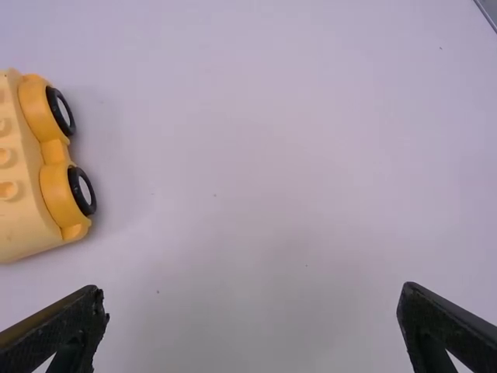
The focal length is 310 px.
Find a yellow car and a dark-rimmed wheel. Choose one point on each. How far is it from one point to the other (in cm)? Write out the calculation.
Yellow car: at (47, 194), depth ≈ 13.6 cm
Dark-rimmed wheel: at (83, 193), depth ≈ 14.9 cm
Offset in the image plane ≈ 0.9 cm
Depth offset = 14.9 - 13.6 = 1.3 cm
Distance = √(offset in the image plane² + depth offset²) = √(0.9² + 1.3²) = 1.6 cm
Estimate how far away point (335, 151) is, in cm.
20.4
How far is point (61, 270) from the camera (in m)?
0.161
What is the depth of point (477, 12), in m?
0.258
